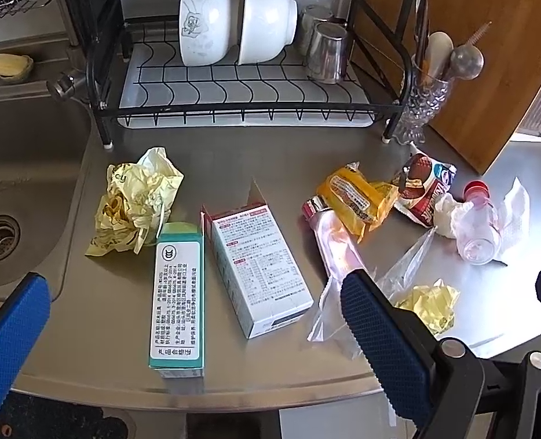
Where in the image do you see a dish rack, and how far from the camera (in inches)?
246,112, 17.8 in
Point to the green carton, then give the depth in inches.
178,299, 10.7 in
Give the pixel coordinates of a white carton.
259,265
